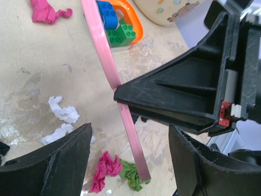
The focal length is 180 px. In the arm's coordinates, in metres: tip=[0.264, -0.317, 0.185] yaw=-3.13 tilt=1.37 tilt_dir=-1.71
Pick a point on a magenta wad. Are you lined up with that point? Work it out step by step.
Magenta wad: pixel (104, 169)
Where the gripper would land if lowered vertically: (129, 128)
Error right in the image ≈ 0.055 m (measured in the arm's xy plane; from this camera angle, the point appears left of the landing spot)
Error up in the image ≈ -0.018 m
Image right, in the arm's axes = (cos(yaw), sin(yaw)) = (cos(-3.13), sin(-3.13)) = (-1.000, -0.012)
Image up, in the arm's axes = (-sin(yaw), cos(yaw)) = (0.012, -1.000)
Move = error right * image right + error up * image up = 0.055 * (-1.000, -0.012) + (-0.018) * (0.012, -1.000) = (-0.055, 0.017) m
Goal = tip + move = (0.264, -0.317) + (-0.055, 0.017) = (0.209, -0.300) m
Distance to move = sqrt((-0.055)^2 + 0.017^2) = 0.058 m
Lined up (within 0.02 m)? 0.058 >= 0.02, so no
